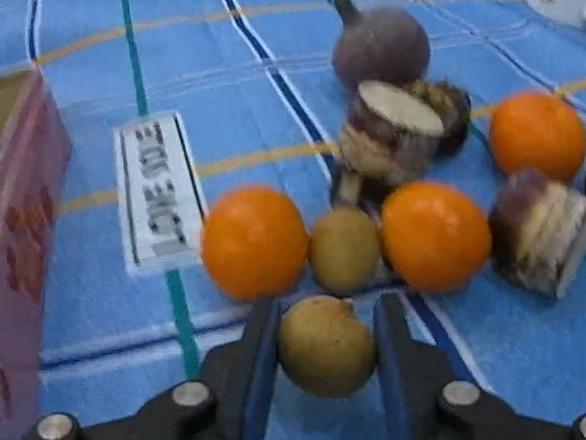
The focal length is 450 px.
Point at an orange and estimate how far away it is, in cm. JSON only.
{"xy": [255, 240], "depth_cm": 13.9}
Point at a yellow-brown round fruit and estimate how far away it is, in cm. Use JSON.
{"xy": [324, 347], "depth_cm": 10.4}
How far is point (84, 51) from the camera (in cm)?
27.6
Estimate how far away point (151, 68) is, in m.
0.263
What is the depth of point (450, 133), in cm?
19.4
